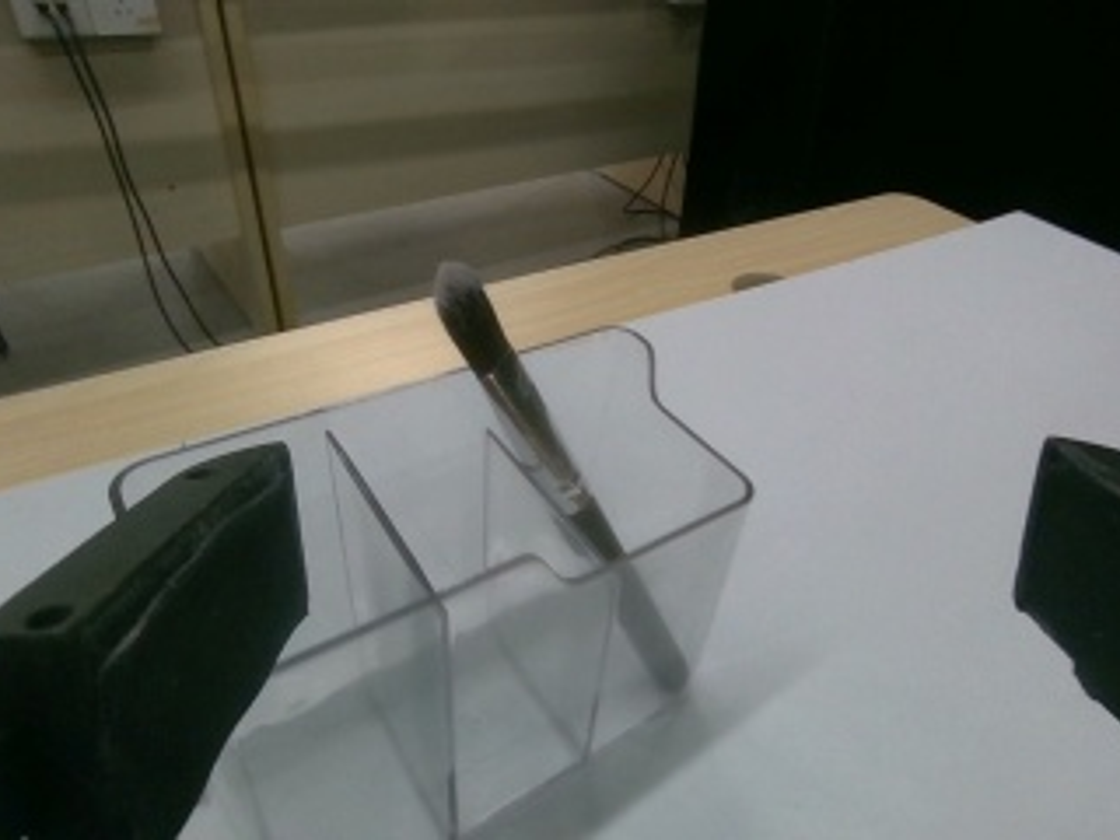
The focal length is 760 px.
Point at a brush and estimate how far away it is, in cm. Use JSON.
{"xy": [467, 316], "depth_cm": 16.8}
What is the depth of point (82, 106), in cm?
108.1
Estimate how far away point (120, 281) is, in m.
1.665
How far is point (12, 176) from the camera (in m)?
1.073
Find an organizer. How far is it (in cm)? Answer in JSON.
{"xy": [495, 645], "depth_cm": 15.2}
